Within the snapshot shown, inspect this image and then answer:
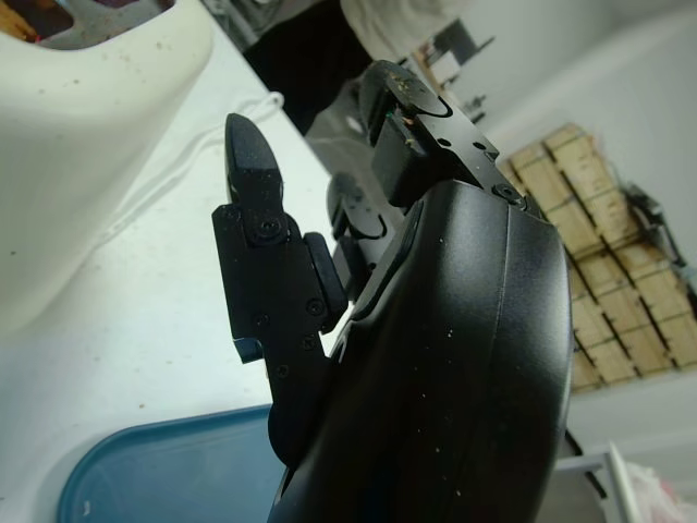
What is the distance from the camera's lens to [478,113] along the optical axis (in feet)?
9.852

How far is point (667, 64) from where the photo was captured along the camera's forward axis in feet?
7.709

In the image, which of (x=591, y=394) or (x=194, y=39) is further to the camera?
(x=591, y=394)

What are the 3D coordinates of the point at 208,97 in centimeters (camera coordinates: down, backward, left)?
(-18.7, -38.6, 15.2)

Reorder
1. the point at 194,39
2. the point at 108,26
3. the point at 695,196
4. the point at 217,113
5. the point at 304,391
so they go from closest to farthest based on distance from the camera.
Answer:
the point at 304,391 → the point at 108,26 → the point at 194,39 → the point at 217,113 → the point at 695,196

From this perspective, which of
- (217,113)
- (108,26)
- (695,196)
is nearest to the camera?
(108,26)

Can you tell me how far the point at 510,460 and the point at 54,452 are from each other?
0.207 meters

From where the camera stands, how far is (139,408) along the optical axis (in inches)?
7.58

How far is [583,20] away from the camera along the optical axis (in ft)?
8.467

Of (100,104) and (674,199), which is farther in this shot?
(674,199)

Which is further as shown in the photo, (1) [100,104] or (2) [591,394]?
(2) [591,394]

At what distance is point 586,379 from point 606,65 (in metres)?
2.534

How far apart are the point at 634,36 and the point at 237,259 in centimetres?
372.9

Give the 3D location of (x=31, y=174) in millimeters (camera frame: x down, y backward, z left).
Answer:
(-19, -76, 73)

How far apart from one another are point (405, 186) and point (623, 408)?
3621 millimetres

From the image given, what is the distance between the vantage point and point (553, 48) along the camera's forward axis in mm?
2684

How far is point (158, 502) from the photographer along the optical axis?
0.174 metres

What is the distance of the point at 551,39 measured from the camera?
2.689 metres

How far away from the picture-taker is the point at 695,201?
2.368m

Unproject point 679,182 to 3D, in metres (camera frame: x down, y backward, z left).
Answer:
(-0.553, -2.395, -2.584)

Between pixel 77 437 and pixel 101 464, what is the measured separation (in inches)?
0.74

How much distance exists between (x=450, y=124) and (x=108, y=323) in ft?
0.717

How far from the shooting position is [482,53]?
2.925m
